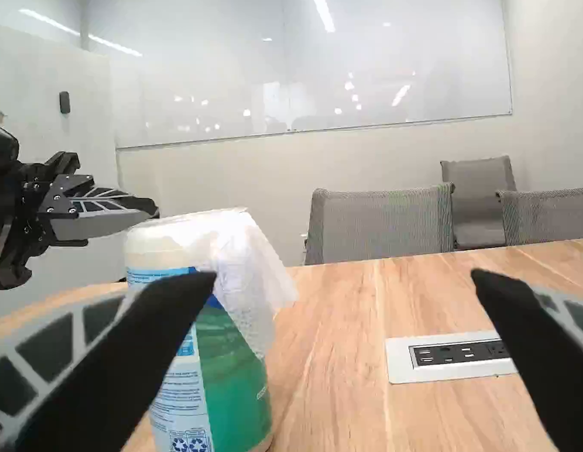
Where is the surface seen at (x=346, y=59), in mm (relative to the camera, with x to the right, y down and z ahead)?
(352, -1108, 2647)

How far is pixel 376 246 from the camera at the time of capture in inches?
47.36

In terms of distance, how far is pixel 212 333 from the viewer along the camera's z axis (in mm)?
335

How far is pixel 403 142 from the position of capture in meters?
2.65

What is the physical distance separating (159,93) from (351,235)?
7.373 ft

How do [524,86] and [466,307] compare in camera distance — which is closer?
[466,307]

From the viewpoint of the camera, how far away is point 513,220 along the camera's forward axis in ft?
3.47

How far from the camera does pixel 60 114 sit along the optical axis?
231.7 cm

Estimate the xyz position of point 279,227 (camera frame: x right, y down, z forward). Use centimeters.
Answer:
(-9.2, 1.7, 290.3)

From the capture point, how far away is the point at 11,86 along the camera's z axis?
77.82 inches

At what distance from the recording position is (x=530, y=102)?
7.152 ft

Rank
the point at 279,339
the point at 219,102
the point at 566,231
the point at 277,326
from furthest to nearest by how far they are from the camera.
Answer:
the point at 219,102, the point at 566,231, the point at 277,326, the point at 279,339

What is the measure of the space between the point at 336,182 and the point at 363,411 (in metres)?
2.41

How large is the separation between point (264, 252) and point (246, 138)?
102.28 inches

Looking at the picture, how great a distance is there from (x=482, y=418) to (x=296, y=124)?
2.55m

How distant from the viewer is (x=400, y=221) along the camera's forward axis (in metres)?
1.17

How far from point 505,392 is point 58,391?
1.487ft

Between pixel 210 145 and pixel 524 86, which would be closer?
pixel 524 86

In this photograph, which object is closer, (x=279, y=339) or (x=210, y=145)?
(x=279, y=339)

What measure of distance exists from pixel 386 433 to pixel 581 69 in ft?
6.23

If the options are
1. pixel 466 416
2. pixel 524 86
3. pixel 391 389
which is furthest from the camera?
pixel 524 86

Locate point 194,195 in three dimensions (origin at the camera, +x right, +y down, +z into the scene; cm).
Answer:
(-68.7, -20.5, 298.3)

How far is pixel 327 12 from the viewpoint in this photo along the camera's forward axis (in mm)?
2626
